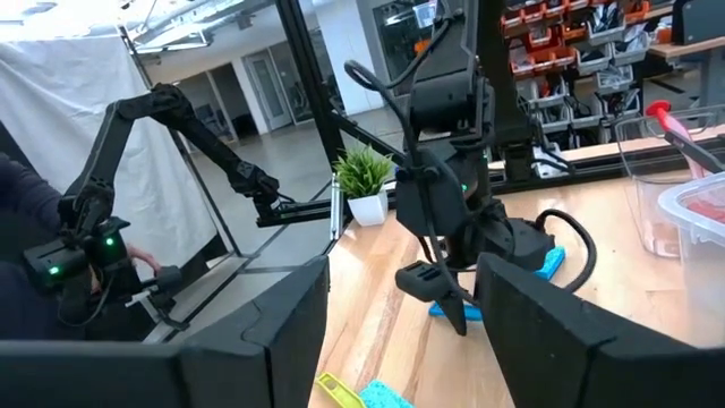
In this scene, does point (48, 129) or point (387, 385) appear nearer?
point (387, 385)

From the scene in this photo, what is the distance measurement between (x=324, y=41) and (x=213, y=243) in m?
3.943

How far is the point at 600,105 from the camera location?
2010 millimetres

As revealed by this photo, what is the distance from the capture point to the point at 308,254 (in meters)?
2.619

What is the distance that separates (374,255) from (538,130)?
1.204 feet

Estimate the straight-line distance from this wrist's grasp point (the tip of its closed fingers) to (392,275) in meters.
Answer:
0.475

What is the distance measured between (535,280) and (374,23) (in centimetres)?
585.7

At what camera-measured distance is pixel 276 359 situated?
0.204ft

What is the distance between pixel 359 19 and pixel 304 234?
3762mm

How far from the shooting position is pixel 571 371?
0.063 m

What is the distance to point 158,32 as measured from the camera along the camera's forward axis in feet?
15.282

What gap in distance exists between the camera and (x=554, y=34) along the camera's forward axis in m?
1.961

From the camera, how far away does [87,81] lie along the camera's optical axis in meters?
2.048

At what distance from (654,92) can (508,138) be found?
13.392 feet

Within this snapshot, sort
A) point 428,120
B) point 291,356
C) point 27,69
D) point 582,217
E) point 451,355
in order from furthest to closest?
point 27,69, point 582,217, point 451,355, point 428,120, point 291,356

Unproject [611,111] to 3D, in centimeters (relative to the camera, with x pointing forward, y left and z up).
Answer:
(201.3, -137.0, 52.8)

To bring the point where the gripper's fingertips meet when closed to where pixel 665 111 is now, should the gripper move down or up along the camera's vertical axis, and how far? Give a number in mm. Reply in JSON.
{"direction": "up", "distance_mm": 161}

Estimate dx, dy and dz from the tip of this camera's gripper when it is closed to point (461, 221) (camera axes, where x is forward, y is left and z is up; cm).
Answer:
(18.8, -6.8, 0.7)

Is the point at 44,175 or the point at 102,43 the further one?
the point at 102,43

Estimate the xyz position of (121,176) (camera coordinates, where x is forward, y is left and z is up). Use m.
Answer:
(2.168, 1.449, 0.183)

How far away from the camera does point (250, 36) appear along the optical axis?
4.805 meters

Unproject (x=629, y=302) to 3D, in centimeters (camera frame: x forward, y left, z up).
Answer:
(39.4, -28.8, -10.3)

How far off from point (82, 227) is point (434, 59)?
0.546 metres

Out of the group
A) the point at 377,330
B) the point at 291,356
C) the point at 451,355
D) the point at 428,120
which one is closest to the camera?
the point at 291,356

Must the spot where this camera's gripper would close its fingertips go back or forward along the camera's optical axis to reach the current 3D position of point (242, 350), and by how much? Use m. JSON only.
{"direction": "back", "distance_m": 0.055}

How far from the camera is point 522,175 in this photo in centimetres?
69.7

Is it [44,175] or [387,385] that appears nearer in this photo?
[387,385]
